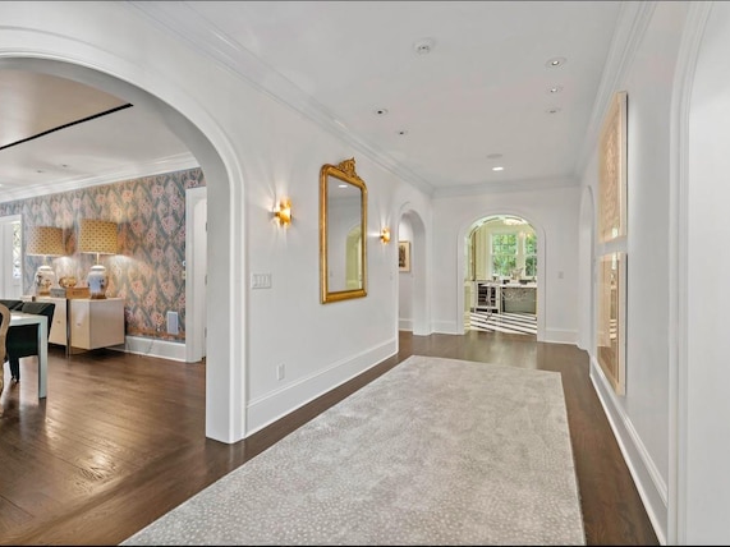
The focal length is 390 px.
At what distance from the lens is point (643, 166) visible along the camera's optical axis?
6.80ft

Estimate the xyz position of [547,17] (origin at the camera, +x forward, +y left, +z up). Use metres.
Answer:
(2.22, -1.02, 1.43)

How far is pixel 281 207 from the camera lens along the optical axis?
3.05 m

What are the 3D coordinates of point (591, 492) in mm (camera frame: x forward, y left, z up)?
(2087, -1184, -1148)

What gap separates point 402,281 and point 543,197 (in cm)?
303

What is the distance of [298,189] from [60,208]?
5.11 meters

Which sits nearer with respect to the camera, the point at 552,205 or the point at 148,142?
the point at 148,142

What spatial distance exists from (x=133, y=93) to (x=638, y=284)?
9.91 feet

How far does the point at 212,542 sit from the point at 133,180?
5172 mm

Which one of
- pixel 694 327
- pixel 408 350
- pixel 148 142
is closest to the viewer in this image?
pixel 694 327

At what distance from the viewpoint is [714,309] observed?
1.55 m

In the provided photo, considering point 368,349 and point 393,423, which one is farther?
point 368,349

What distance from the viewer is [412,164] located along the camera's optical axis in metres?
5.29

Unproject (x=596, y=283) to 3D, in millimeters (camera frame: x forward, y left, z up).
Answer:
(3945, -2289, -95)

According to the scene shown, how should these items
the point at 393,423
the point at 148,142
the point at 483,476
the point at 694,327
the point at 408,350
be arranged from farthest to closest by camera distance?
1. the point at 408,350
2. the point at 148,142
3. the point at 393,423
4. the point at 483,476
5. the point at 694,327

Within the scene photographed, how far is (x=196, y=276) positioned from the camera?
4972 millimetres

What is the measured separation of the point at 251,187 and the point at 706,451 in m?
2.78

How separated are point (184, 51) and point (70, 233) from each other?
5031mm

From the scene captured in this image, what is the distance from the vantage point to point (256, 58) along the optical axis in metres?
2.64

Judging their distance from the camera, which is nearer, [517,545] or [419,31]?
[517,545]

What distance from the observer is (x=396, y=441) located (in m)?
2.61

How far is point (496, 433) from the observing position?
276 cm

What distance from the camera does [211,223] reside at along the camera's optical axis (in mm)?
2678
